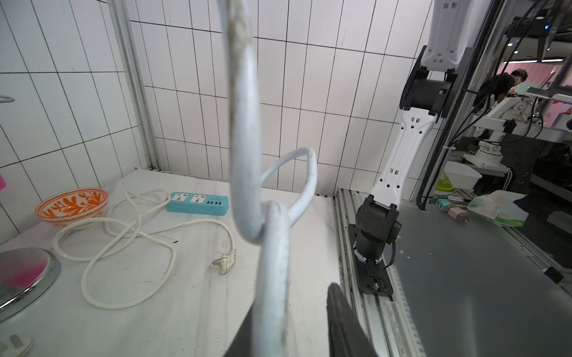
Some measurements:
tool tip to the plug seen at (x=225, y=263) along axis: 22.2 cm.
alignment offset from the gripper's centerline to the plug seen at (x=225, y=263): Left: 13.9 cm / down: 23.1 cm.
